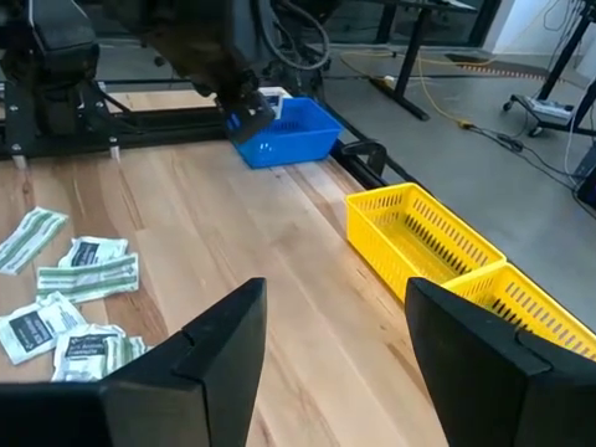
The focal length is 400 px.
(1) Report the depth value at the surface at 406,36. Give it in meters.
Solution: 4.511 m
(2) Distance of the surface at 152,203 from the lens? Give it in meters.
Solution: 0.483 m
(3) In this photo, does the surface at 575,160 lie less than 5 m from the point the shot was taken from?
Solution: yes
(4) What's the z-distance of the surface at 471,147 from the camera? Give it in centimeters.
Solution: 277.6 cm
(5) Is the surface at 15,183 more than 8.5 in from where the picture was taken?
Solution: yes
